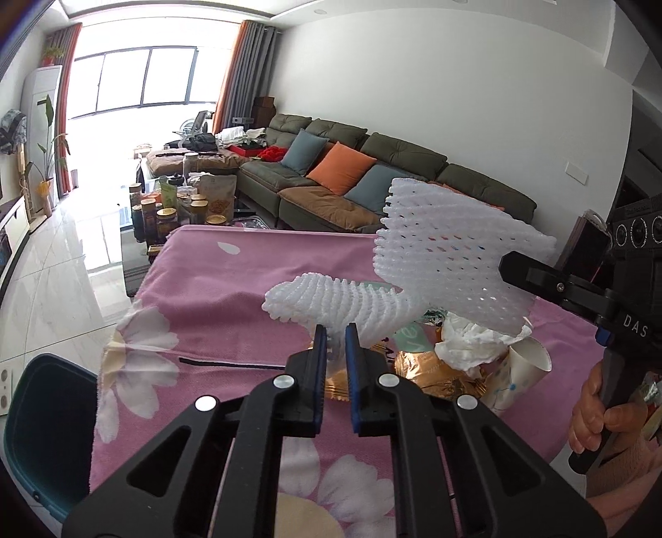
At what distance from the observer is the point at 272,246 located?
365mm

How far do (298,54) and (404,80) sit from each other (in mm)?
1640

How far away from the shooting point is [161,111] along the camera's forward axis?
9.221 ft

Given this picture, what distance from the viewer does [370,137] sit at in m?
1.81

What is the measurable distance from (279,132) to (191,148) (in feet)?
3.11

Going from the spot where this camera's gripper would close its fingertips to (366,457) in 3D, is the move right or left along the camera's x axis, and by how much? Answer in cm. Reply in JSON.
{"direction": "right", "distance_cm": 2.4}

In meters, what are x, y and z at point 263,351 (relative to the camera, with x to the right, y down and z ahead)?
(-0.064, 0.076, 0.215)

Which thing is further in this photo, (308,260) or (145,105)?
(145,105)

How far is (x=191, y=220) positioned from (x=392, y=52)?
2083 millimetres

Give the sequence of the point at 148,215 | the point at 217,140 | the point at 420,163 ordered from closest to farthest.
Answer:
1. the point at 148,215
2. the point at 420,163
3. the point at 217,140

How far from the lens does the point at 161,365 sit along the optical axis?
16.6 cm

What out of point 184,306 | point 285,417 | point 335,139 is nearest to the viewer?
point 285,417

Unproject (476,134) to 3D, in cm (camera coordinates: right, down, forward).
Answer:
(96.3, -89.8, 135.8)

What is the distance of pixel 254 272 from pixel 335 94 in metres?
2.47

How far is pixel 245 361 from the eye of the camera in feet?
0.65

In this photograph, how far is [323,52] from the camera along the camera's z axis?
80.54 inches

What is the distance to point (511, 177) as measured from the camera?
127.2cm

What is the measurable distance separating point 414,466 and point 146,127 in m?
4.63

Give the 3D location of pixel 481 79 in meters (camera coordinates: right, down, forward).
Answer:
(1.028, -1.307, 1.187)

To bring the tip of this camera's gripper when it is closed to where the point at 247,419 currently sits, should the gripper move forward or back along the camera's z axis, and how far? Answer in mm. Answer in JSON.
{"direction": "back", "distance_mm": 73}

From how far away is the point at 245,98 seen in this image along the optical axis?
2.65 m

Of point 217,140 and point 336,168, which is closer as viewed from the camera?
point 336,168

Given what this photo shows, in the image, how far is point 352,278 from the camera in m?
0.34

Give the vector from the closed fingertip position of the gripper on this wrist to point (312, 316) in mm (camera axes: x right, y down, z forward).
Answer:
(-12, -7, 7)

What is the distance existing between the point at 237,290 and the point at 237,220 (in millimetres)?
846

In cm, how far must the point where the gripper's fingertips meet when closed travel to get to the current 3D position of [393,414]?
6.8

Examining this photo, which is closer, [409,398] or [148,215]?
[409,398]
